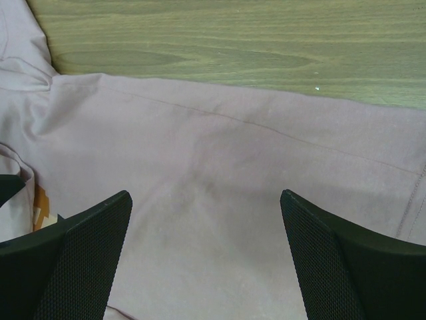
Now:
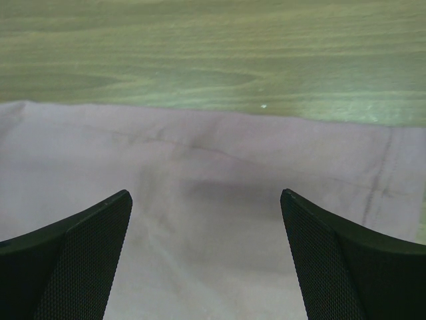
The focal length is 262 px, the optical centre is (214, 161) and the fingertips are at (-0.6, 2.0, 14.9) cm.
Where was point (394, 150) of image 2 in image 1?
out of view
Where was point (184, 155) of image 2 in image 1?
[236, 129]
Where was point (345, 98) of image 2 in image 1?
[402, 84]
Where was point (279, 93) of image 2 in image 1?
[334, 77]
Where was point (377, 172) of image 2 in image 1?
out of view
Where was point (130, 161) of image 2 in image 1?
[186, 132]
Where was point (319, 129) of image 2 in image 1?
[370, 111]
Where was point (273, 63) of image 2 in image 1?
[331, 47]
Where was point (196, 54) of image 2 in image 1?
[258, 37]
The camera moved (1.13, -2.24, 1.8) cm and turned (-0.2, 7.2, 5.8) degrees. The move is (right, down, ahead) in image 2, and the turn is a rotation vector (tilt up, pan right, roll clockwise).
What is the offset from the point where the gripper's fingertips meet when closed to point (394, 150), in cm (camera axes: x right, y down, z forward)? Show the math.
Match in image 1: out of view, so can't triangulate
Estimated depth ≈ 16.6 cm
Right of the camera = (x − centre x) × depth ÷ focal length = (394 − 214) × 16.6 ÷ 262 = 11.4 cm
Down from the camera = (y − centre y) × depth ÷ focal length = (150 − 161) × 16.6 ÷ 262 = -0.7 cm
From the fingertips = (right, down, depth) − fingertips = (11.4, -0.7, 16.6) − (-0.6, 2.0, 14.9) = (12.0, -2.7, 1.7) cm
Between the fingers? no
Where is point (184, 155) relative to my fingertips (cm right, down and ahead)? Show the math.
Match in image 1: (236, 129)
Lens distortion: small
Corrected for the turn = (236, 129) rotated by (0.2, -7.2, -5.8) degrees = (200, 128)
Shift in y = 128 − 155 = -27 px
Pixels from centre = 128 − 161 = -33 px
Depth = (focal length × move down − pixels from centre × move ahead) ÷ shift = (262 × (-2.24) − (-33) × 1.8) ÷ (-27) = (-586.88 − (-59.4)) ÷ (-27) = -527.48 ÷ (-27) = 19.5 cm
Right of the camera = (x − centre x) × depth ÷ focal length = (184 − 214) × 19.5 ÷ 262 = -2.2 cm
Down from the camera = (y − centre y) × depth ÷ focal length = (155 − 161) × 19.5 ÷ 262 = -0.4 cm
From the fingertips = (right, down, depth) − fingertips = (-2.2, -0.4, 19.5) − (-0.6, 2.0, 14.9) = (-1.6, -2.4, 4.6) cm
Between the fingers? no
